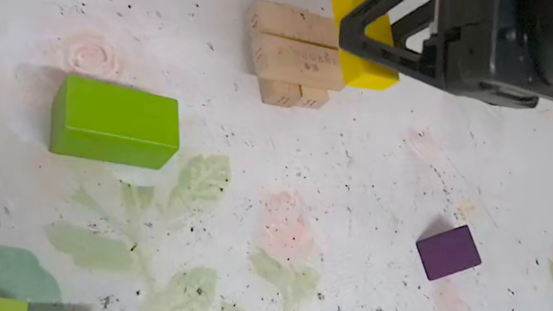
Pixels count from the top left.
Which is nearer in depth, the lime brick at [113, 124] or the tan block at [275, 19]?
the lime brick
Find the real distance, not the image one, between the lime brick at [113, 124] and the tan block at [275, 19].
about 6 inches
